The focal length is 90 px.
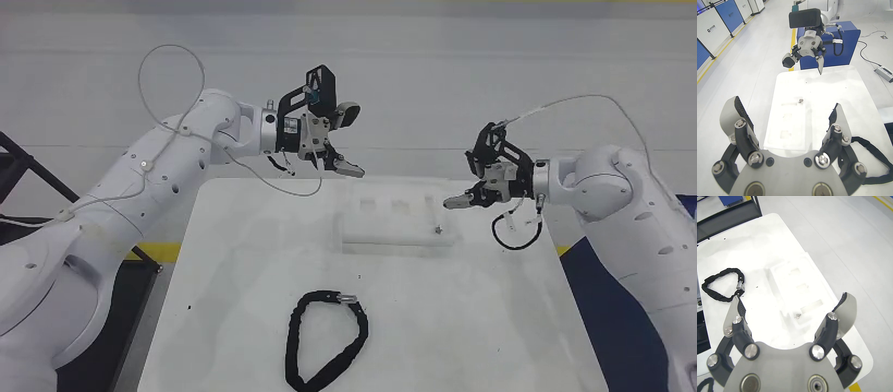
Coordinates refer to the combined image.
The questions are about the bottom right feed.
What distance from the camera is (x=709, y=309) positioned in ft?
1.258

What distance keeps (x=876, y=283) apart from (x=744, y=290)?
4.633 feet

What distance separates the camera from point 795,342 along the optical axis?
36.4cm

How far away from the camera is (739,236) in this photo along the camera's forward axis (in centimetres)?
48.8

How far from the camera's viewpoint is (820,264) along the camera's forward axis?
112.1 cm

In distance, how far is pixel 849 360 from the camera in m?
0.071

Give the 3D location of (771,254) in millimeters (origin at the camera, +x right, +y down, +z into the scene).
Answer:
(-128, -219, 464)

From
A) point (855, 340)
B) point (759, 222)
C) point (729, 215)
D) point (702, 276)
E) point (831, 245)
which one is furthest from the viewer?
point (831, 245)

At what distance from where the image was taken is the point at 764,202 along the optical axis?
1.419 meters

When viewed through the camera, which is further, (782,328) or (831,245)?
(831,245)

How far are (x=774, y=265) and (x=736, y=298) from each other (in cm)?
38.0

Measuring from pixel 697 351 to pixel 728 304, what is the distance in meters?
0.571

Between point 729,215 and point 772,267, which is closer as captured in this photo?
point 772,267

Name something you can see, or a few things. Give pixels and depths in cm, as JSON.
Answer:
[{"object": "small metal key", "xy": [798, 315], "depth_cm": 35.9}]

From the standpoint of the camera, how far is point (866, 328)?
943 mm

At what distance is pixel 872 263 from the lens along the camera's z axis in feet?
3.766

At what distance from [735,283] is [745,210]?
3.183 ft

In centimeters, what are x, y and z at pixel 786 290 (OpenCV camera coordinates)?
(-4.0, -1.4, 38.3)
